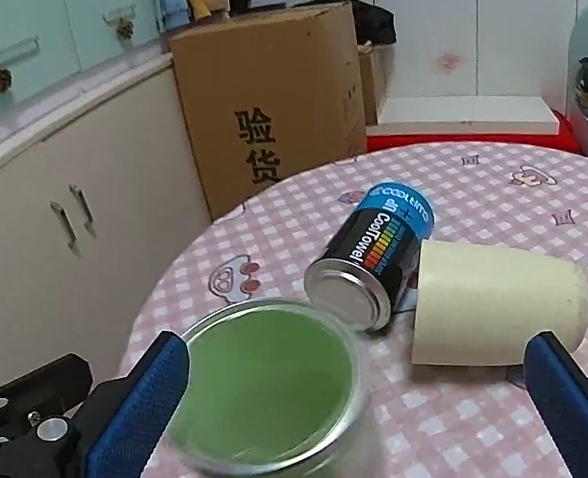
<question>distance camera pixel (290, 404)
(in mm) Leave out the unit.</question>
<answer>165</answer>
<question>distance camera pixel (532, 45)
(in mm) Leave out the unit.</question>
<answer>1433</answer>
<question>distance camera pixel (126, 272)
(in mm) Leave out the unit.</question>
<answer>1064</answer>
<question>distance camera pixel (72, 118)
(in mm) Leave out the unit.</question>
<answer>859</answer>
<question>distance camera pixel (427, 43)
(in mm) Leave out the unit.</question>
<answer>1567</answer>
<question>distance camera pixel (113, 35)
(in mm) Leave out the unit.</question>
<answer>1052</answer>
